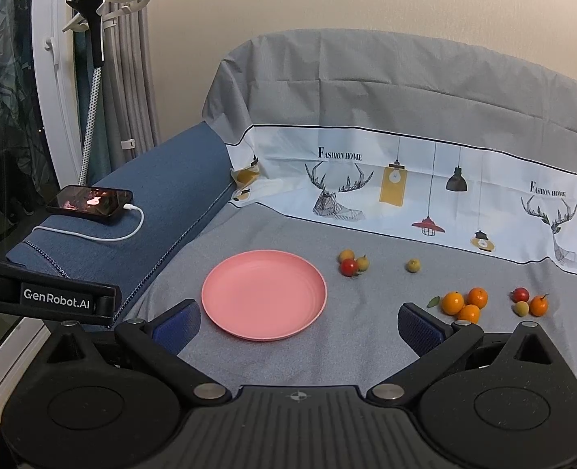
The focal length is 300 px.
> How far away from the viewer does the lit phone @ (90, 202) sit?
16.4 in
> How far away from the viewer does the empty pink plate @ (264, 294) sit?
19.5 in
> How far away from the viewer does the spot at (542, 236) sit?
21.6 in
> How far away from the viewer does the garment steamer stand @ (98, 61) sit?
25.1 in
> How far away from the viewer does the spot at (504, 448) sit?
1.3 in
